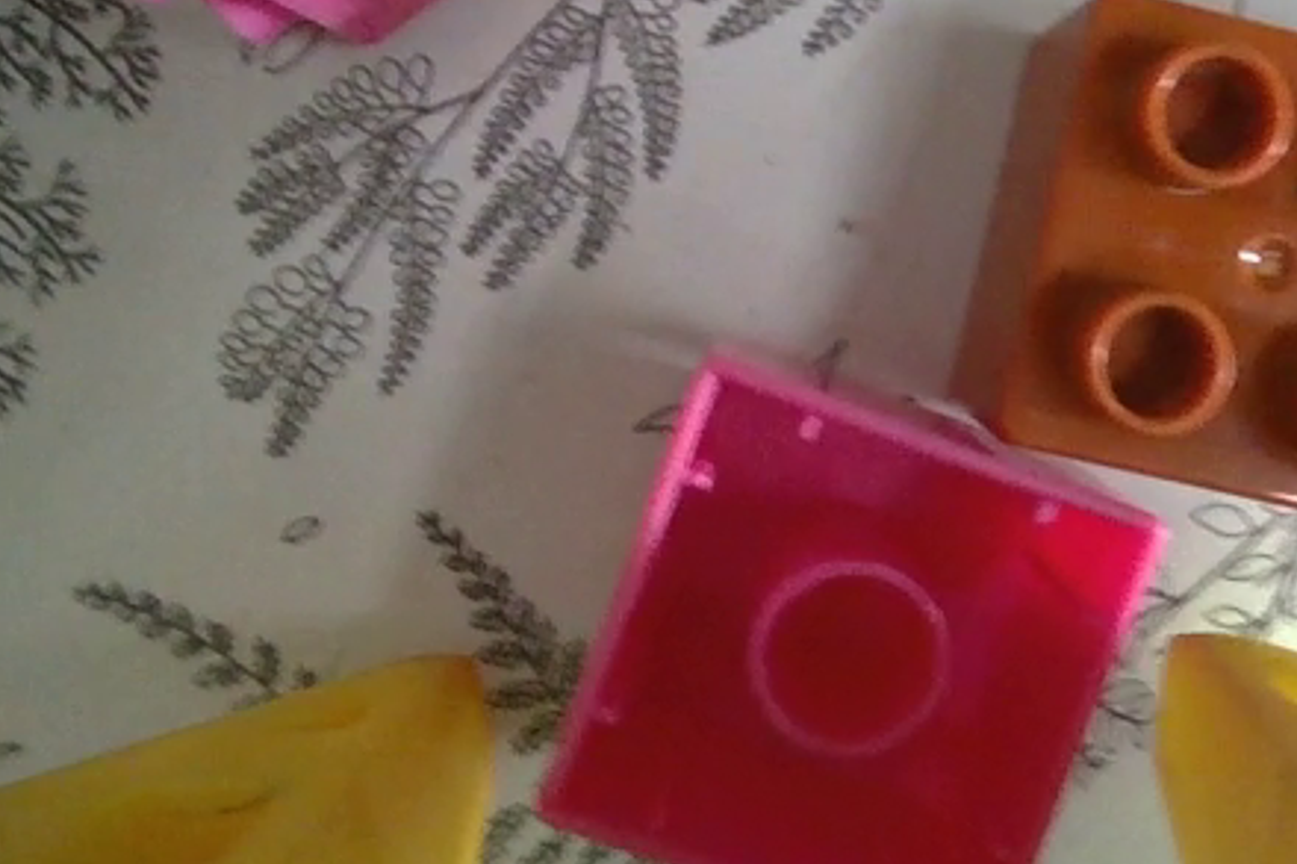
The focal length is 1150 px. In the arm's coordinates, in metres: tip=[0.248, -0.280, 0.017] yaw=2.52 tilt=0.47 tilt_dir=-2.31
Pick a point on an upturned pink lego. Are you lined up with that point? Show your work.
Upturned pink lego: at (847, 650)
Spot straight below the gripper: (822, 702)
Offset right in the image ≈ 0.001 m
Offset up in the image ≈ 0.011 m
Image right, in the arm's axes = (cos(yaw), sin(yaw)) = (cos(2.52), sin(2.52)) = (-0.813, 0.582)
Image up, in the arm's axes = (-sin(yaw), cos(yaw)) = (-0.582, -0.813)
Move = offset right × image right + offset up × image up = 0.001 × (-0.813, 0.582) + 0.011 × (-0.582, -0.813) = (-0.007, -0.008) m
New position = tip + move = (0.248, -0.280) + (-0.007, -0.008) = (0.241, -0.288) m
Length of the move = √((-0.007)² + (-0.008)²) = 0.011 m
Lined up (within 0.02 m)? 0.011 < 0.02, so yes
